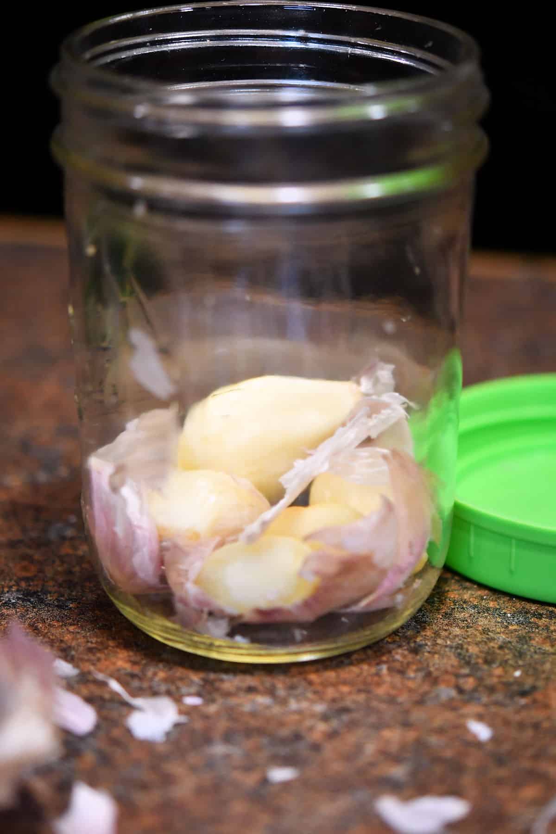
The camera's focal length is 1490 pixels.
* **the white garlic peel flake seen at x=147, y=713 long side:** 0.017 meters
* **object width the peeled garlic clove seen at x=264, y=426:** 0.023 meters
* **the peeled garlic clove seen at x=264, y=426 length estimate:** 0.037 meters
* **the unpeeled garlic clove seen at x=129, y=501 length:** 0.033 meters
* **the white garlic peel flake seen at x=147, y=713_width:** 0.009 meters
